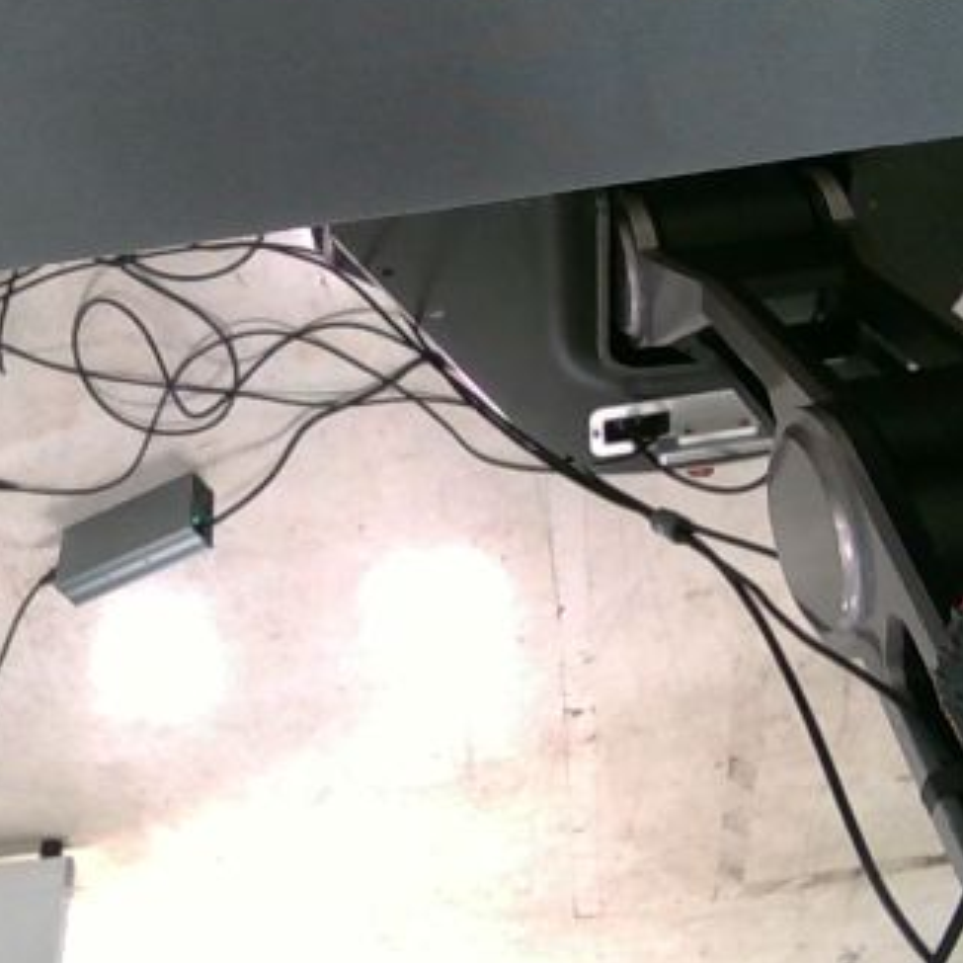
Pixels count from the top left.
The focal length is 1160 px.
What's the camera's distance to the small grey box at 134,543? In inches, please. Approx. 55 inches.
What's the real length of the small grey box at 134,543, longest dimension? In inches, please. Approx. 9 inches.
